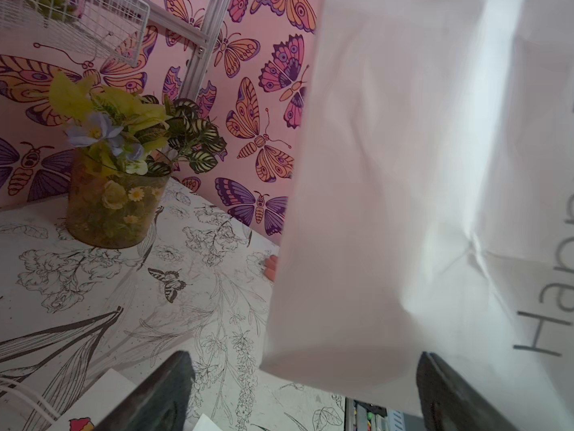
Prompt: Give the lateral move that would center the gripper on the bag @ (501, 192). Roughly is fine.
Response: 70 millimetres to the right, approximately.

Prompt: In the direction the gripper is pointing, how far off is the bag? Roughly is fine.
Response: Roughly 29 millimetres.

